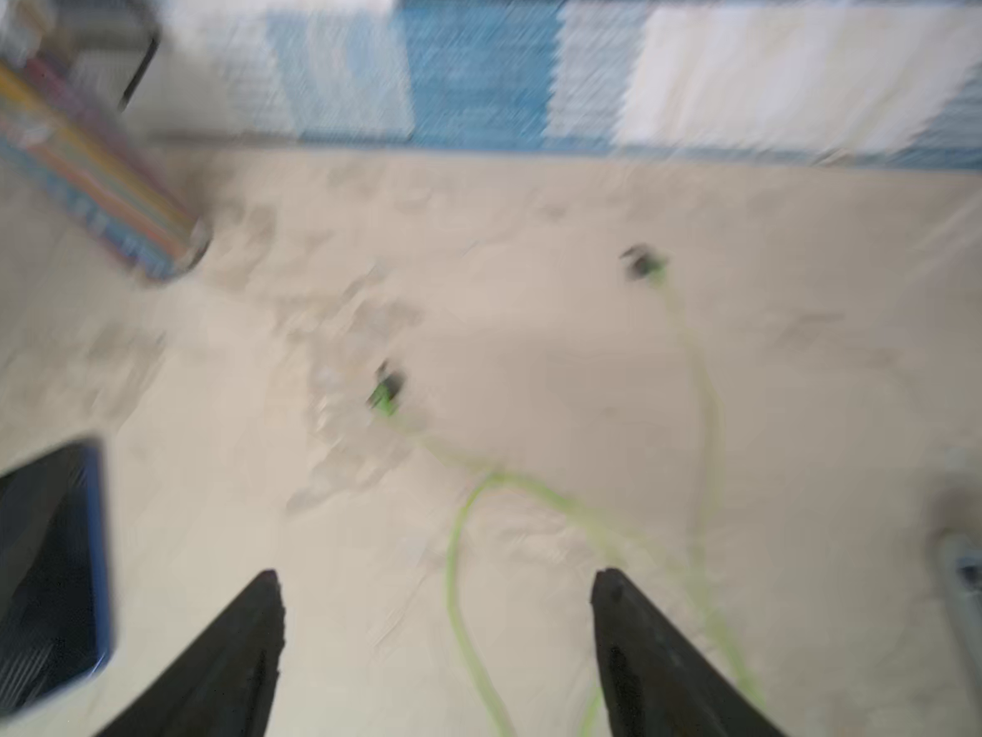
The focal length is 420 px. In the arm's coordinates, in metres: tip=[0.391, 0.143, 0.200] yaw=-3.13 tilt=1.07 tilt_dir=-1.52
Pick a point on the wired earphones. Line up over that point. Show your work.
Wired earphones: at (451, 572)
Going straight down, the gripper lands at: (463, 643)
Offset right in the picture ~ -0.007 m
Offset up in the picture ~ 0.034 m
Picture right, in the arm's axes = (cos(yaw), sin(yaw)) = (cos(-3.13), sin(-3.13)) = (-1.000, -0.012)
Picture up, in the arm's axes = (-sin(yaw), cos(yaw)) = (0.012, -1.000)
Move = offset right * picture right + offset up * picture up = -0.007 * (-1.000, -0.012) + 0.034 * (0.012, -1.000) = (0.007, -0.034) m
Goal = tip + move = (0.391, 0.143) + (0.007, -0.034) = (0.398, 0.109) m
Length of the move = sqrt(0.007**2 + (-0.034)**2) = 0.035 m
Lined up before the move (within 0.02 m)? 0.035 >= 0.02, so no
